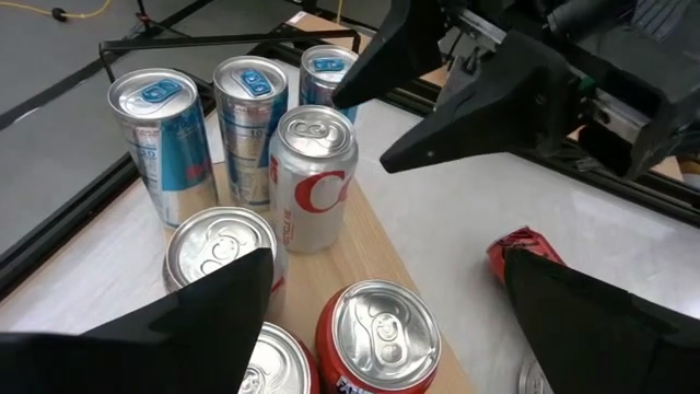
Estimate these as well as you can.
Q: In the camera's image, would moving the red canned beverage at (377, 333) straight to the left head it toward the red can at (523, 239)?
A: yes
B: no
A: B: no
Q: Is the right half of the image free of the red can at (523, 239)?
A: no
B: yes
A: A: no
Q: If the red canned beverage at (377, 333) were put where the red can at (523, 239) is and the red can at (523, 239) where the red canned beverage at (377, 333) is, would the red can at (523, 239) be moving away from the camera?
A: yes
B: no
A: B: no
